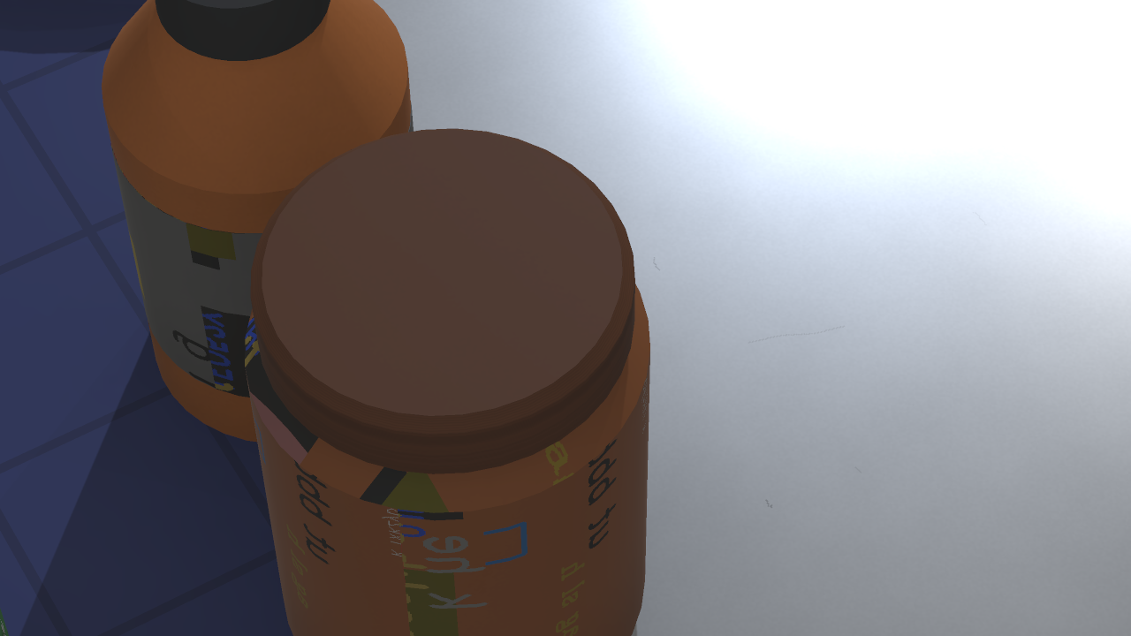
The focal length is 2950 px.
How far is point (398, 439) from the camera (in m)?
0.453
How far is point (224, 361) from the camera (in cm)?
54.7
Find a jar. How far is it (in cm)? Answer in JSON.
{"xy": [451, 394], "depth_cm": 45.2}
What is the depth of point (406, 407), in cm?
45.1
